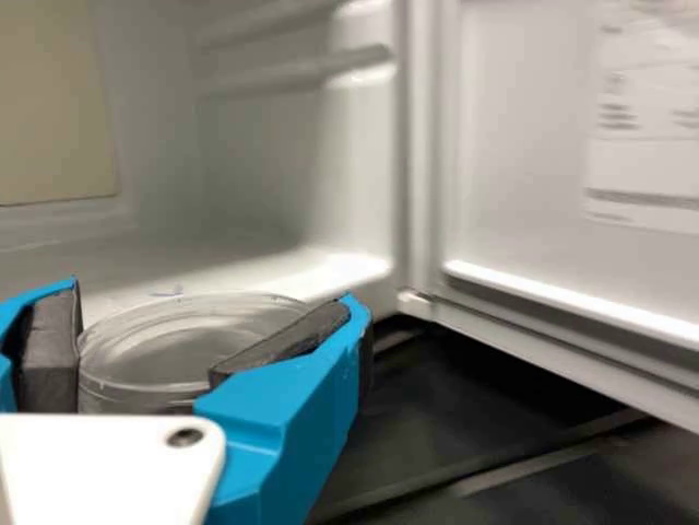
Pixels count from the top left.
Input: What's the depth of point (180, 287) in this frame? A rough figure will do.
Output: 310 mm
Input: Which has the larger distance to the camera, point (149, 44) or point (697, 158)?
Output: point (149, 44)
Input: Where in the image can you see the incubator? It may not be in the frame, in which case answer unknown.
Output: (274, 143)
